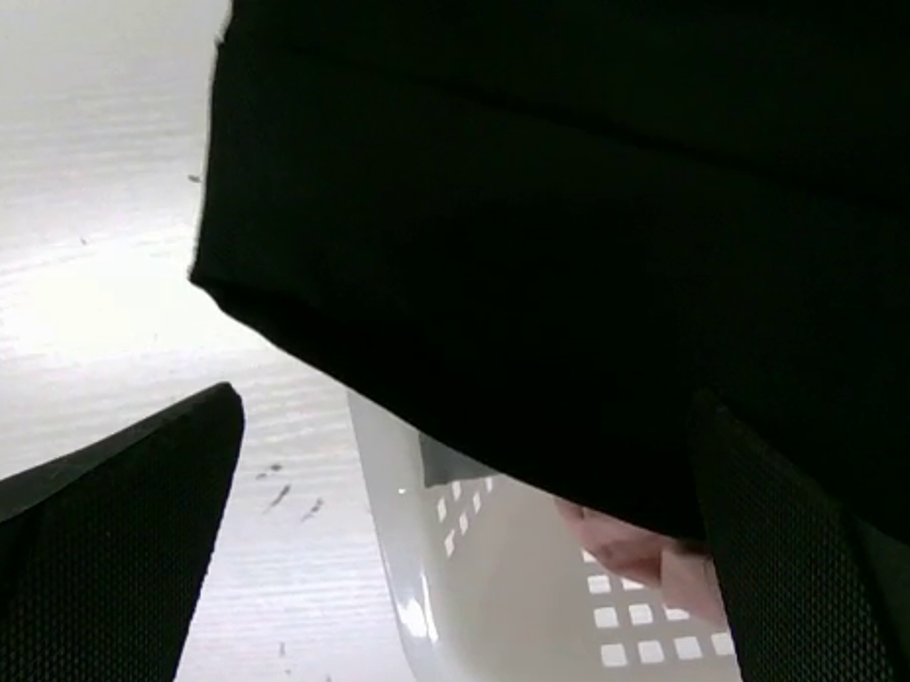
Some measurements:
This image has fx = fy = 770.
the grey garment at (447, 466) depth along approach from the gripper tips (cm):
1.5
